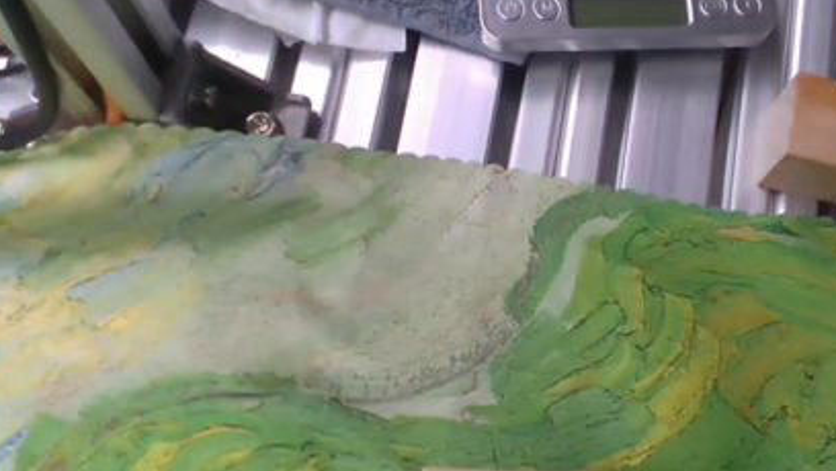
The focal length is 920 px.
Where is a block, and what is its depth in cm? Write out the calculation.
Location: (820, 125)
Opposite edges: (807, 195), (832, 81)
Span in the image = sqrt((832 - 807)^2 + (195 - 81)^2) = 117 px
Physical span: about 3.9 cm
Depth = focal length * physical span / span in the image = 920 * 3.9 / 117 = 30.7 cm
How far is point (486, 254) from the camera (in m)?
0.313
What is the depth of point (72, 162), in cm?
28.0
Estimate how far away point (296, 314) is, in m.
0.301
